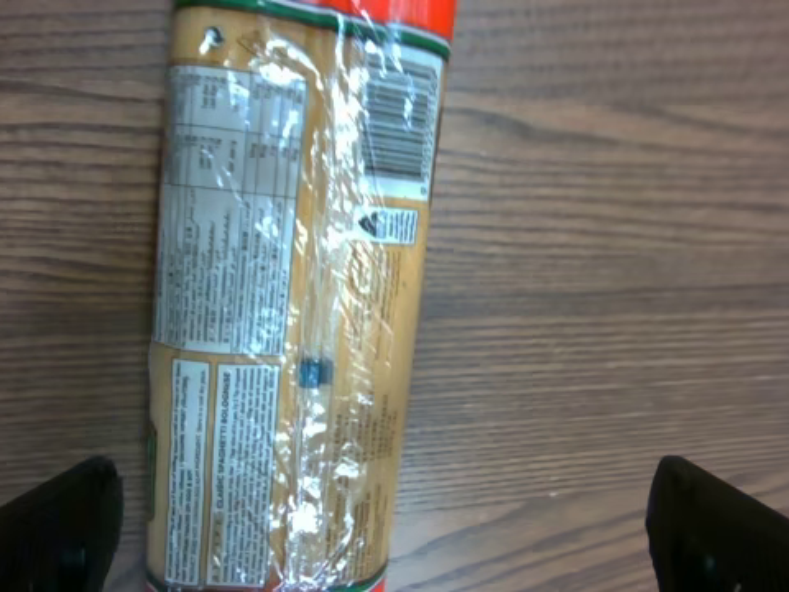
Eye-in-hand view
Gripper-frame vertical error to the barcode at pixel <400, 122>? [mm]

Up by 49 mm

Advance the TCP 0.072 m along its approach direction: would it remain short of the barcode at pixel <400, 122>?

Yep

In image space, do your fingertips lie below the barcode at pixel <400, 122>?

Yep

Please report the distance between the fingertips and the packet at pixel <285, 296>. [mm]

77 mm

